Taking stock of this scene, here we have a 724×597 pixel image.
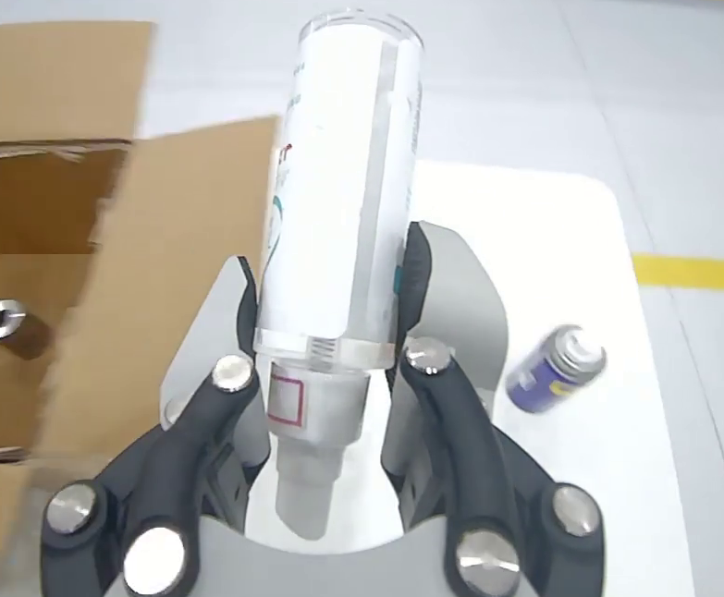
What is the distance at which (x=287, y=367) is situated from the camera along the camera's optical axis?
10.9 cm

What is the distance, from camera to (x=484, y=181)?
1.653 feet

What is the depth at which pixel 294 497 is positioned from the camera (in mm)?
116

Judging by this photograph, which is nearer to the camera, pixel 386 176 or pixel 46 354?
pixel 386 176

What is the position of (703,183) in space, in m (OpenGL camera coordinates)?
(1.071, 0.350, -1.363)

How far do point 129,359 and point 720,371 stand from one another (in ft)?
4.328

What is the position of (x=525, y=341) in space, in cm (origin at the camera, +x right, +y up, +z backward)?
(14.8, -4.1, -42.6)

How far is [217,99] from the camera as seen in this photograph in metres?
1.446

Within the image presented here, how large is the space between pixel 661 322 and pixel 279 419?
1.304 metres

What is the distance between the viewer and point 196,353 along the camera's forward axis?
95 millimetres

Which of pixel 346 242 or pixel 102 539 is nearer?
pixel 102 539

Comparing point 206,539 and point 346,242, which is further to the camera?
point 346,242

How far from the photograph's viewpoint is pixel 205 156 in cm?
29.4

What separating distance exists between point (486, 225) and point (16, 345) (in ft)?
1.517

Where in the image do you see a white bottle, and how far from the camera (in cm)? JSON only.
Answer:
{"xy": [349, 139], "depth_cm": 10.8}

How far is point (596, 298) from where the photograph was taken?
0.445 metres

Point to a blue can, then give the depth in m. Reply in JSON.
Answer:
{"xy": [555, 368], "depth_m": 0.330}

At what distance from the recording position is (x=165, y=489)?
0.229 ft

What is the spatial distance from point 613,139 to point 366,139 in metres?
1.636
